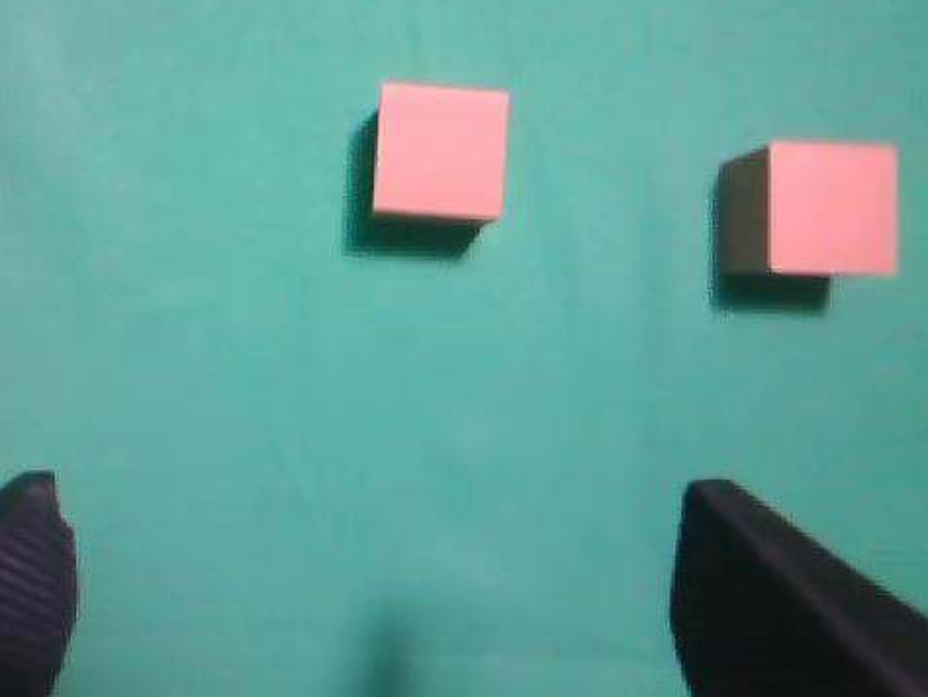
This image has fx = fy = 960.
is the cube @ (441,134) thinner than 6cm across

yes

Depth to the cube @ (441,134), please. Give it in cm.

I'd say 22.7cm.

